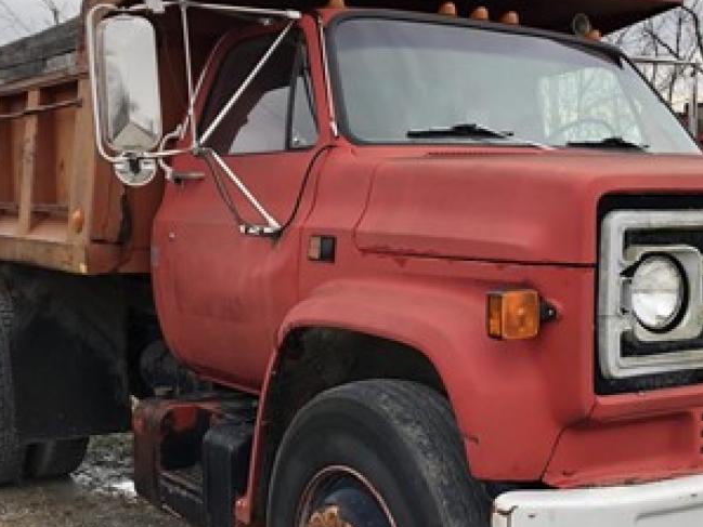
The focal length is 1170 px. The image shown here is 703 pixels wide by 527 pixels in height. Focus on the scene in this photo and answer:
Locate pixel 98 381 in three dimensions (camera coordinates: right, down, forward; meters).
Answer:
(-1.26, 0.59, 5.93)

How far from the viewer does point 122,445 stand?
7.66 m

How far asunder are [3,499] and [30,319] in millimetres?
995

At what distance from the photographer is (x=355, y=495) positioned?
3296 mm

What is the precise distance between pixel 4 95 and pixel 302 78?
2.60m

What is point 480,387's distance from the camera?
9.30ft

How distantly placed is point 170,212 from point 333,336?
1.40 meters

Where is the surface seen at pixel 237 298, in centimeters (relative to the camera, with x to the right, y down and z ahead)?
(-41, 13, 425)

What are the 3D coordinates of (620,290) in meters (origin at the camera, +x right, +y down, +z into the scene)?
(0.64, 0.06, 2.76)

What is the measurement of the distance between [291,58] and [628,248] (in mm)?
1816

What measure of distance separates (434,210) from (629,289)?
2.09ft

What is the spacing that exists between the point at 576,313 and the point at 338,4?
1923 millimetres

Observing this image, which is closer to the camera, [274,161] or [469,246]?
[469,246]

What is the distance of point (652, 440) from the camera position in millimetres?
2923

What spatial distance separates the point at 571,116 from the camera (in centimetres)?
436

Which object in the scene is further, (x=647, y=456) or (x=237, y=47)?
(x=237, y=47)

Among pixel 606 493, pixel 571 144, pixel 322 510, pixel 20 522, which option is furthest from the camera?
pixel 20 522

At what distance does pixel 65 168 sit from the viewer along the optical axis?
542 centimetres

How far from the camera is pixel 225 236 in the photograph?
14.3 ft

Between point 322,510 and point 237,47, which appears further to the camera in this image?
point 237,47

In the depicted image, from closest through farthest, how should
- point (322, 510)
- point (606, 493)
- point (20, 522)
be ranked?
point (606, 493), point (322, 510), point (20, 522)

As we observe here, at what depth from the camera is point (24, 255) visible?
573 cm

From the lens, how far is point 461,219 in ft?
10.1
